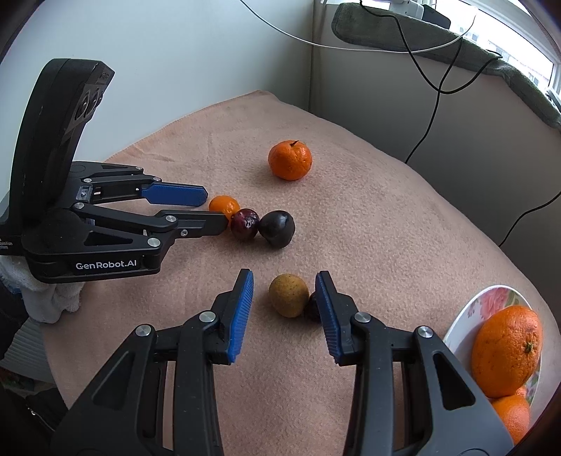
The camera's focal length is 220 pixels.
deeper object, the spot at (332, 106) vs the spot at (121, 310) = spot at (332, 106)
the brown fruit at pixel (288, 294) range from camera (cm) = 12.3
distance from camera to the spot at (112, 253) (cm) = 7.6
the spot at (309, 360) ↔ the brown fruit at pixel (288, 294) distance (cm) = 4.6
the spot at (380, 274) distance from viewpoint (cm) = 14.7
